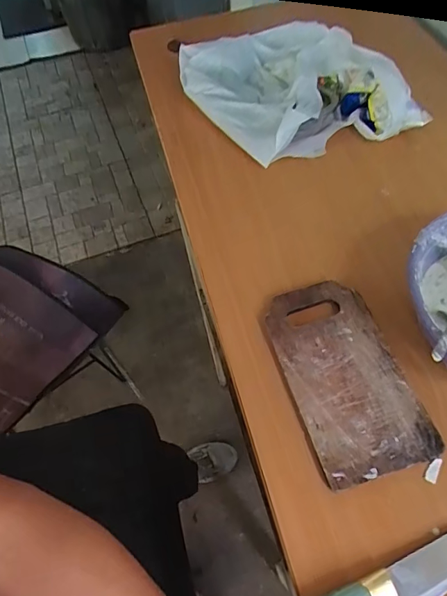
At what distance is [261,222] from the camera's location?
0.75 meters

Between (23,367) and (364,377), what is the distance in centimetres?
83.8

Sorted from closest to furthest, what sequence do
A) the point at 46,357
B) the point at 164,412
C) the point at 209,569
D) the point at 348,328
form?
the point at 348,328, the point at 46,357, the point at 209,569, the point at 164,412

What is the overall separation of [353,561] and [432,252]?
0.36m

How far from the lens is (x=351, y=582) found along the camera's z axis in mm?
399

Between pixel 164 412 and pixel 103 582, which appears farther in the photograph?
pixel 164 412

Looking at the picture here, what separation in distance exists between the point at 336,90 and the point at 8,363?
3.049 ft

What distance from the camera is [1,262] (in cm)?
114.6

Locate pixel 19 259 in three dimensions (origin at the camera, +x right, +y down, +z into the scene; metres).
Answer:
(-0.545, -0.103, 1.126)

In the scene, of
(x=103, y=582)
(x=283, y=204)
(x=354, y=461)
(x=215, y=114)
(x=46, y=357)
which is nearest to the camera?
(x=103, y=582)

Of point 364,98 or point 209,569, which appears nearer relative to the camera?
point 364,98

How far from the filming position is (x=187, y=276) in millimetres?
1672

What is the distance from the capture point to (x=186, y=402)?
1.35 metres

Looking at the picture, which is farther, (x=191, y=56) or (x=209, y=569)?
(x=209, y=569)

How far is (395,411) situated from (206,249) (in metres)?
0.44

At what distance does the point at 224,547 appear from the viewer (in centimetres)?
117.6

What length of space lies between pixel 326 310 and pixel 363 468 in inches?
7.68

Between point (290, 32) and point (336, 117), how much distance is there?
175mm

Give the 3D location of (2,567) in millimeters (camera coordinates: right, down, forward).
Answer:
(-127, 155, 243)

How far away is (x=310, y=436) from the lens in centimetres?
46.3

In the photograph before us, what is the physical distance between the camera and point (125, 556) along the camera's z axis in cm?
27.6

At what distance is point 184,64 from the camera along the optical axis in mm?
826

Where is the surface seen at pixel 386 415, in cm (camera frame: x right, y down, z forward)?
(18.1, 13.1, 46.9)
